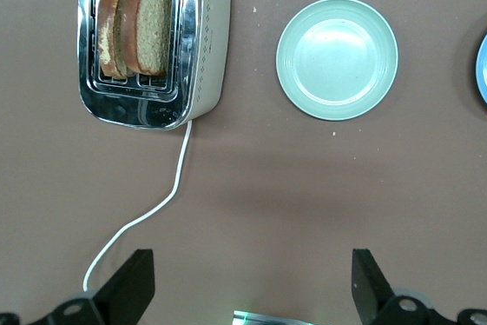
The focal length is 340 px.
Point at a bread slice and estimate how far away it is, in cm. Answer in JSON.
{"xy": [146, 14], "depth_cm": 38.3}
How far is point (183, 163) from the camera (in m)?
0.630
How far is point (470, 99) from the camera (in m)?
0.568
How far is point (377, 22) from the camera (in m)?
0.539
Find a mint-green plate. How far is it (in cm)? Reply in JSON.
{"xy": [337, 51], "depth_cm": 56.7}
